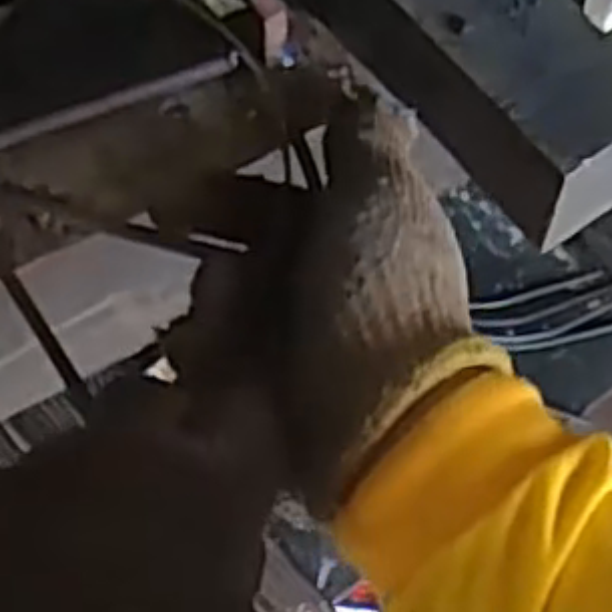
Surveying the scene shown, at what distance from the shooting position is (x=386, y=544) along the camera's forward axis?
0.344 metres

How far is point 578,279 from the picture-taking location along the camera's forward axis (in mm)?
1060

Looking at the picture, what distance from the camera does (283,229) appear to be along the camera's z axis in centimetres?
41.5

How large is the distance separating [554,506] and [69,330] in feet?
0.942

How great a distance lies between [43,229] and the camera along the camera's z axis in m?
0.424

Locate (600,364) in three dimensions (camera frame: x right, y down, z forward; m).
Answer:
(0.239, 0.047, 1.009)

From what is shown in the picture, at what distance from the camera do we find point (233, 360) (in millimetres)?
377

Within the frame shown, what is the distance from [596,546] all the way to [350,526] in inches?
2.78

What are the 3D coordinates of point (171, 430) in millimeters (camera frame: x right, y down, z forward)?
(-35, 33, 332)

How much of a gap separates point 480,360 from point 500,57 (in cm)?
11.0

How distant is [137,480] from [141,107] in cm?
16.7

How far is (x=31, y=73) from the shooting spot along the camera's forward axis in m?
1.641

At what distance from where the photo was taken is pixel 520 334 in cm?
103.6

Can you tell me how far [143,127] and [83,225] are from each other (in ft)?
0.140

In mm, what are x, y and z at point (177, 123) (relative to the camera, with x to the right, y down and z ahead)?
(-43, -62, 444)

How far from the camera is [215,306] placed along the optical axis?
1.295ft

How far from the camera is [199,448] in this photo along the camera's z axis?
1.086 ft
